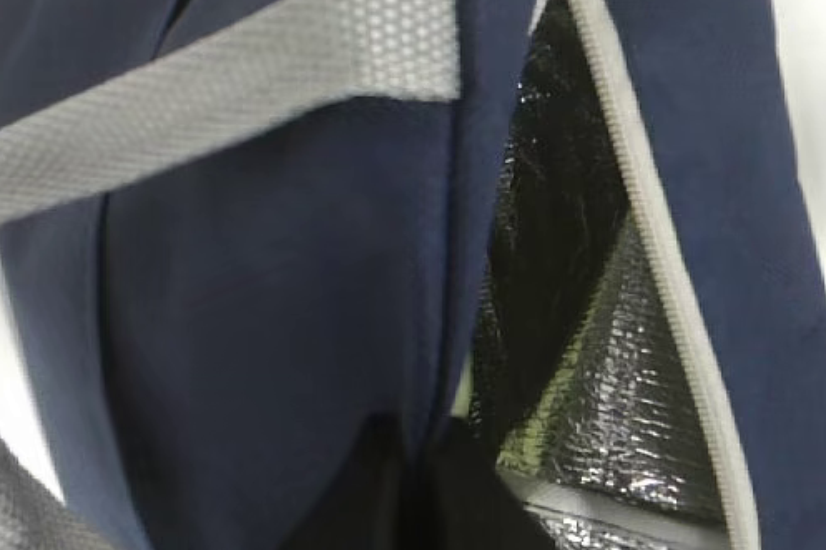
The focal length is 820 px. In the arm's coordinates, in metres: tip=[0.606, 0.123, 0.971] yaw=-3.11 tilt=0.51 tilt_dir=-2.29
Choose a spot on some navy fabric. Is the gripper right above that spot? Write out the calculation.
Navy fabric: at (271, 328)
Spot straight below the gripper: (223, 367)
Error right in the image ≈ -0.018 m (measured parallel to the ground, though from here the point appears right of the landing spot)
Error up in the image ≈ 0.024 m
Image right, in the arm's axes = (cos(yaw), sin(yaw)) = (cos(-3.11), sin(-3.11)) = (-1.000, -0.032)
Image up, in the arm's axes = (-sin(yaw), cos(yaw)) = (0.032, -1.000)
Move = error right × image right + error up × image up = -0.018 × (-1.000, -0.032) + 0.024 × (0.032, -1.000) = (0.019, -0.023) m
New position = tip + move = (0.606, 0.123) + (0.019, -0.023) = (0.625, 0.100) m
Distance to move = √(0.019² + (-0.023)²) = 0.030 m
Lined up (within 0.02 m)? 0.030 ≥ 0.02, so no
